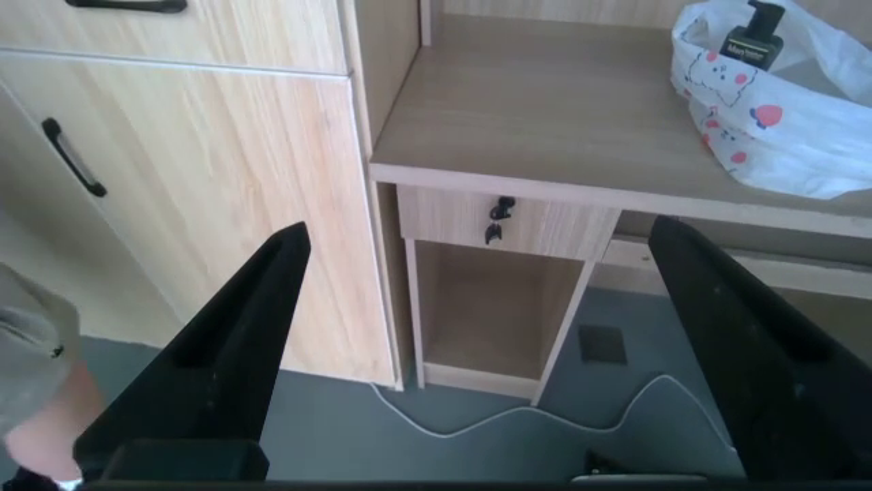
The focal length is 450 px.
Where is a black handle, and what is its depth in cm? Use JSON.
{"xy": [52, 131], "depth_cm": 56.5}
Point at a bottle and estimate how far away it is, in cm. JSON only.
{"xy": [752, 47], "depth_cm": 56.4}
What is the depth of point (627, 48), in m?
0.735
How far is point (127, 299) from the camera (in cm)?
88.2
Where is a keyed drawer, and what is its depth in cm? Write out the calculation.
Location: (552, 229)
Endpoints: (399, 212), (609, 235)
Size in pixels = √((609 - 399)² + (235 - 212)²) = 211 px
Physical size ≈ 28.4 cm
Distance = focal length × physical size / size in pixels = 450 × 28.4 / 211 = 60.6 cm
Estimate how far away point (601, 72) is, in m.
0.686
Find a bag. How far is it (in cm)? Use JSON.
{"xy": [785, 130], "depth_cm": 48.4}
